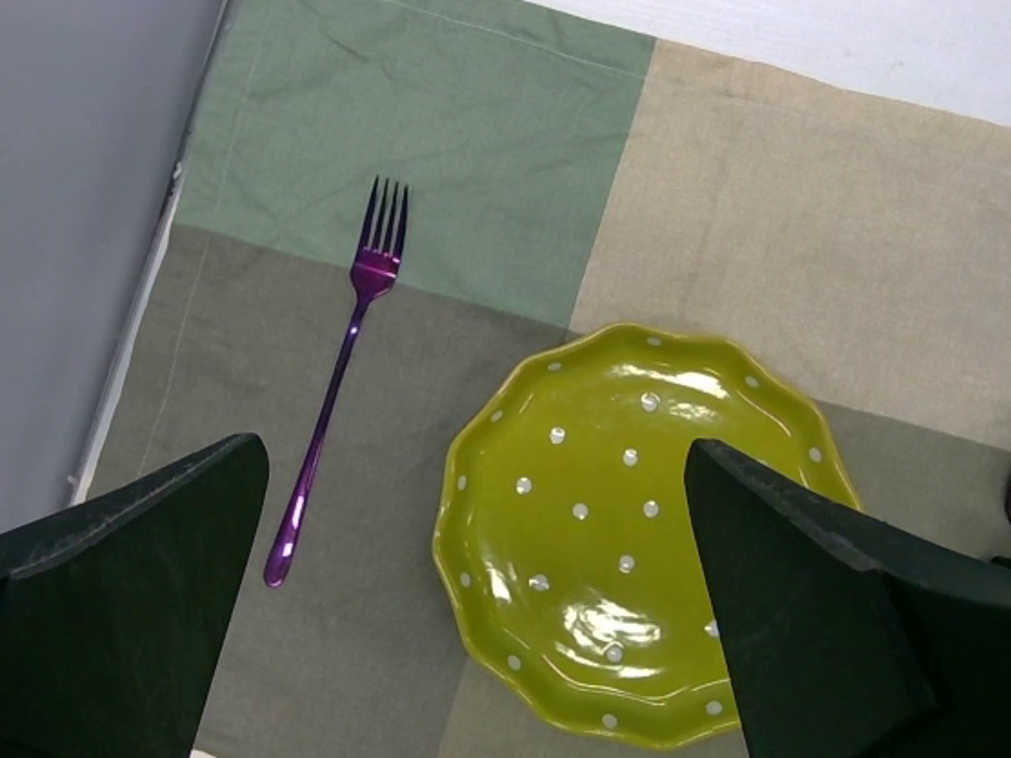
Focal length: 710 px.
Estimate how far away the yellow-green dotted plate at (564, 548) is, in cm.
32.8
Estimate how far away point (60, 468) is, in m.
0.404
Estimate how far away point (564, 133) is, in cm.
35.9
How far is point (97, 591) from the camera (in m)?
0.088
